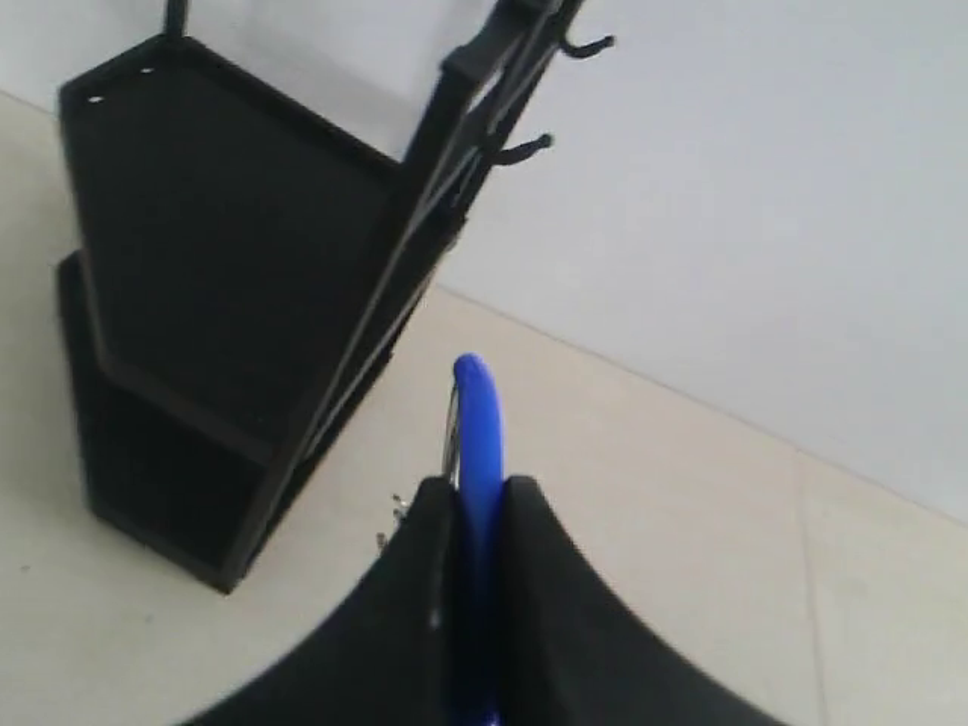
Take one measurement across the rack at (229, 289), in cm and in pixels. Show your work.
Actual span ≈ 24.5 cm
Edge pixels: (82, 75), (413, 310)
Apparent span = √((413 − 82)² + (310 − 75)²) = 406 px
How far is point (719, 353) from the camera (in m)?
0.70
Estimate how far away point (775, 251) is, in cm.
61.3
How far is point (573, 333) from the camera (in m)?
0.72
